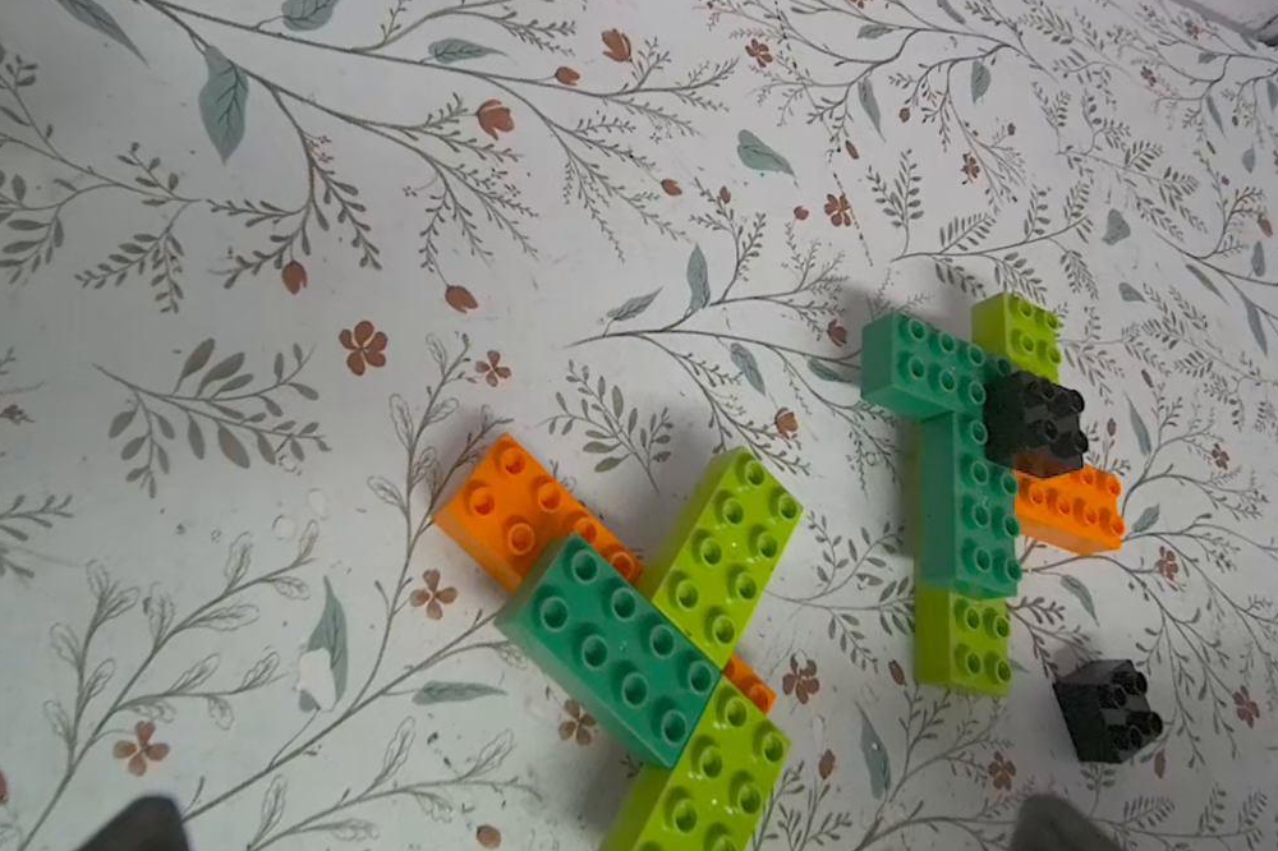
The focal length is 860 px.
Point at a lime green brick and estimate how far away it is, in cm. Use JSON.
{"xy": [690, 817], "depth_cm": 25.3}
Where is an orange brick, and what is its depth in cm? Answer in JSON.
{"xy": [511, 513], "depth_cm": 27.5}
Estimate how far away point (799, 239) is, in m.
0.391
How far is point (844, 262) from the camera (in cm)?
39.9
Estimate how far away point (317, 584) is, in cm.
26.1
